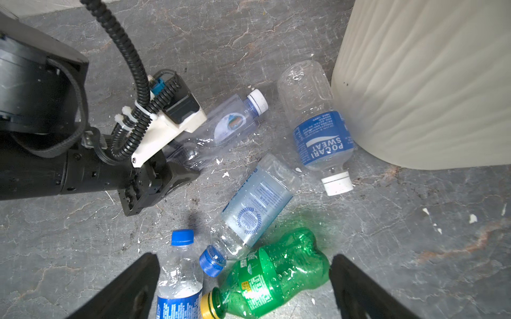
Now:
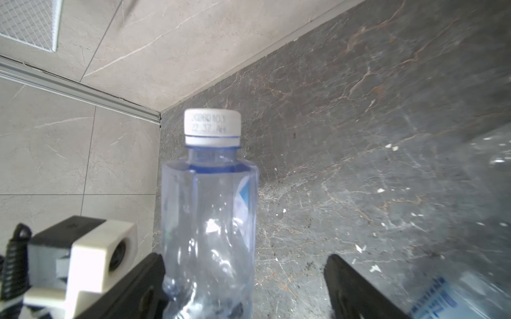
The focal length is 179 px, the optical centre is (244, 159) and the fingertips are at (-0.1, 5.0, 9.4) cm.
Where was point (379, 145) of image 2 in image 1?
[244, 85]
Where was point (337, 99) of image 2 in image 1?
[223, 46]
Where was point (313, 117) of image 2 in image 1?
[203, 57]
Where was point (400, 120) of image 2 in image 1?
[259, 69]
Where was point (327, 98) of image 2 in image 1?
[217, 43]
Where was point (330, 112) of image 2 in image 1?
[217, 55]
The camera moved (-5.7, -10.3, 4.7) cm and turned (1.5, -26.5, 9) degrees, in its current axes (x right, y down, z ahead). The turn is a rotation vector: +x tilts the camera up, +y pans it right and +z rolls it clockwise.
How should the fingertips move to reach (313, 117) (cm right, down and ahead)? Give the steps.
Match in image 1: (203, 57)
Lens distortion: small, but non-square pixels can throw off triangulation
Depth by eye ≈ 29.2 cm
Right of the camera ≈ 11.3 cm
Down from the camera ≈ -6.5 cm
Offset = (right, down, depth) − fingertips = (11.3, -6.5, 29.2) − (-0.1, 5.0, 9.4) = (11.4, -11.5, 19.8) cm
Would the fingertips close on that exact spot? no
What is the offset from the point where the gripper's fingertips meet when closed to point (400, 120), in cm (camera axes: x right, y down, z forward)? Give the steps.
Match in image 1: (259, 69)
Lens distortion: small
Without the rotation = (259, 69) rotated by (-1.5, 26.5, -9) degrees = (334, 54)
Disparity in x = 334 − 400 = -66 px
Pixels from centre = 334 − 244 = 90 px
Depth = (focal length × move right − pixels from centre × move ahead) / disparity = (179 × (-5.7) − 90 × 4.7) / (-66) = (-1020.3 − 423) / (-66) = -1443.3 / (-66) = 21.9 cm
Right of the camera ≈ 19.2 cm
Down from the camera ≈ -4.5 cm
Offset = (right, down, depth) − fingertips = (19.2, -4.5, 21.9) − (-0.1, 5.0, 9.4) = (19.3, -9.5, 12.5) cm
Would the fingertips close on that exact spot? no
